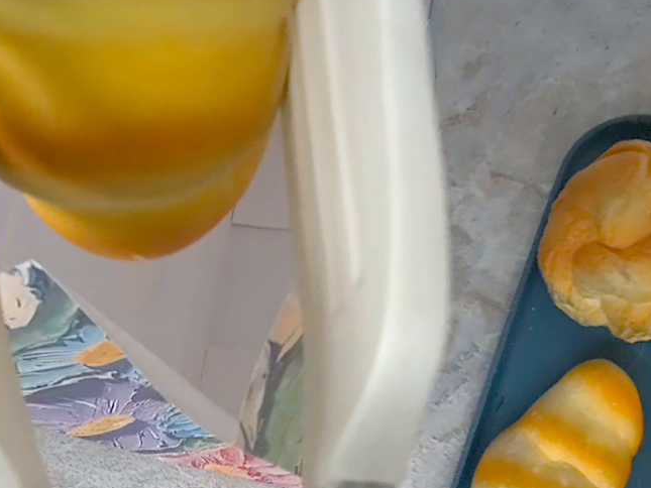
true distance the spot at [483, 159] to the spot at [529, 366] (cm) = 11
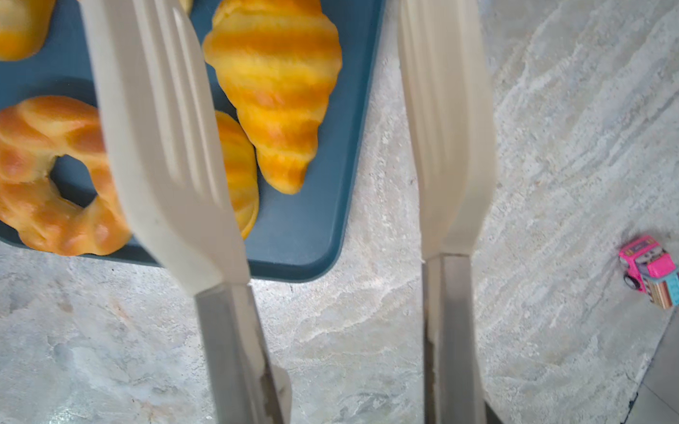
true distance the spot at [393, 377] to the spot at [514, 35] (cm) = 29
